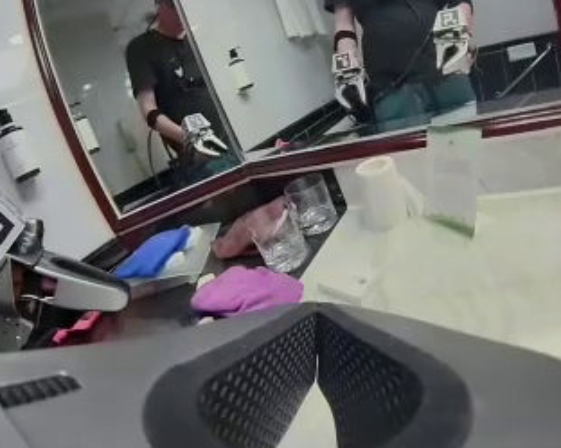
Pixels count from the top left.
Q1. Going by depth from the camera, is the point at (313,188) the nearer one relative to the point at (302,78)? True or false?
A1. True

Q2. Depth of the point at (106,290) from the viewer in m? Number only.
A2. 0.269

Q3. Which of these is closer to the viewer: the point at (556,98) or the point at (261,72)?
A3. point at (556,98)

